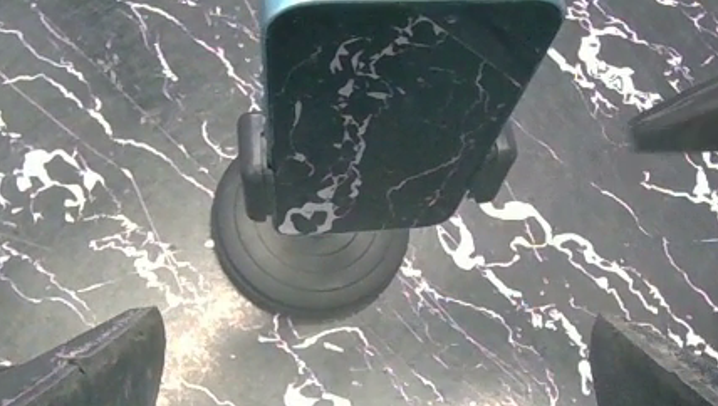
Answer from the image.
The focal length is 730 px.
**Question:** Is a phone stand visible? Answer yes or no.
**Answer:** yes

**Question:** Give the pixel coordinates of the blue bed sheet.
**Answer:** no blue bed sheet in this image

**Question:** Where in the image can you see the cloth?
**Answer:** cloth not visible

